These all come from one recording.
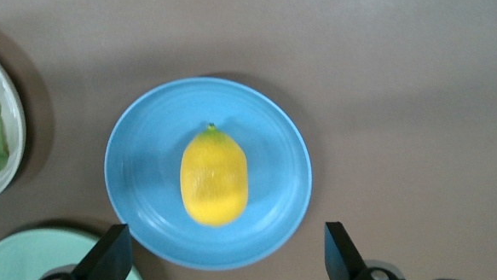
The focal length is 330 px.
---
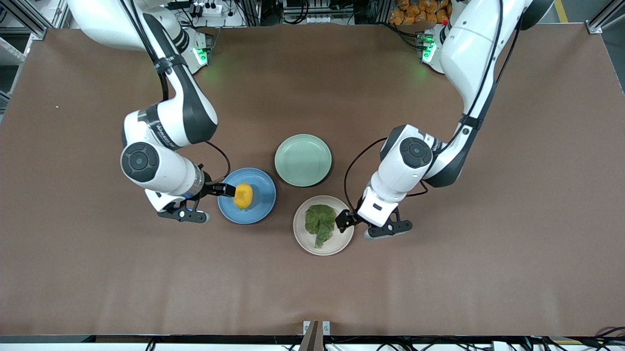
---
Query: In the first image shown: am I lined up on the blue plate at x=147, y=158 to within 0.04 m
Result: nope
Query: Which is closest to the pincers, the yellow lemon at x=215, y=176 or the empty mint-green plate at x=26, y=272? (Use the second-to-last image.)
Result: the yellow lemon
